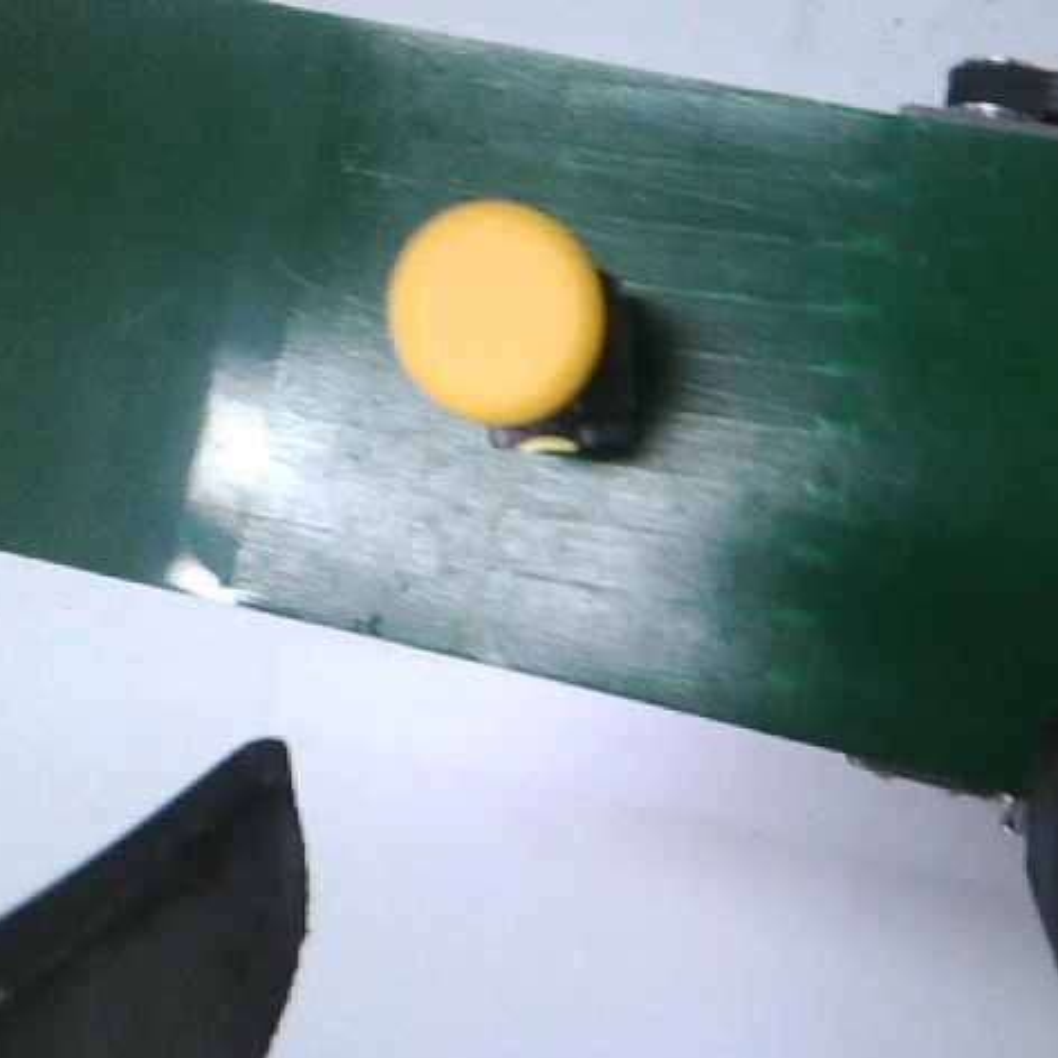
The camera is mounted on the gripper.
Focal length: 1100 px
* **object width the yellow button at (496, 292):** 37 millimetres
